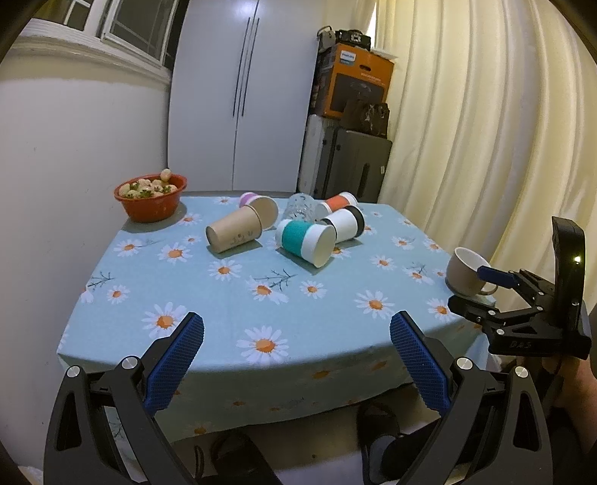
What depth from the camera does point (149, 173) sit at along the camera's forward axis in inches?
46.57

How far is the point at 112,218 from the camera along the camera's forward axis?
765 mm

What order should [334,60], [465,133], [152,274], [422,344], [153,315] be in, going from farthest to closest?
[334,60], [465,133], [152,274], [153,315], [422,344]

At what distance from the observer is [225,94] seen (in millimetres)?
1332

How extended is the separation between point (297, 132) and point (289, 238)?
57.84 inches

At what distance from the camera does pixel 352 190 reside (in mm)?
1406

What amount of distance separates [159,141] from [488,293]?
179.9cm

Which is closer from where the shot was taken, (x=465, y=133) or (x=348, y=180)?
(x=465, y=133)

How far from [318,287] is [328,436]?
45.6 cm

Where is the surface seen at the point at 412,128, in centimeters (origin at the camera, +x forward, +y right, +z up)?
(115.8, 67.7, 68.4)

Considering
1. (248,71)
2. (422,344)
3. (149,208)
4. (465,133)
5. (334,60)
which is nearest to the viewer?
(422,344)

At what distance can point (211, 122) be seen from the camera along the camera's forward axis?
1413mm

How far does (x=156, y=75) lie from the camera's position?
0.906 meters

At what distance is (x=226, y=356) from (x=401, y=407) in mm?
624

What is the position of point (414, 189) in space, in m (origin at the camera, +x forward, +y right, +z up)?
(1.192, 0.659, 0.306)

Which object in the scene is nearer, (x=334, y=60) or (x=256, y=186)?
(x=334, y=60)

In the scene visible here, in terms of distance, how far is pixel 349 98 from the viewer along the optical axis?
1.298 m

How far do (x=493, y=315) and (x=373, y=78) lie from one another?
163.4 cm

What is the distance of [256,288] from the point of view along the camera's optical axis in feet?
1.115

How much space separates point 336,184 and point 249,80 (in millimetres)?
963

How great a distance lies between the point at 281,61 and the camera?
4.243 ft

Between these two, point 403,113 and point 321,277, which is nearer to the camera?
point 321,277

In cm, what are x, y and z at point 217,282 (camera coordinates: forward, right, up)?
(33.6, -12.2, -5.9)
